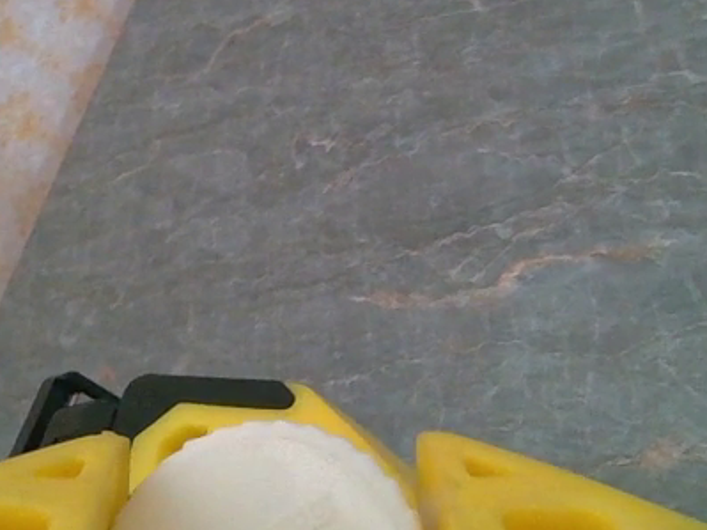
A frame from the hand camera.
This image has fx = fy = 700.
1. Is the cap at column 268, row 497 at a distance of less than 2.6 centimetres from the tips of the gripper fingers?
Yes.
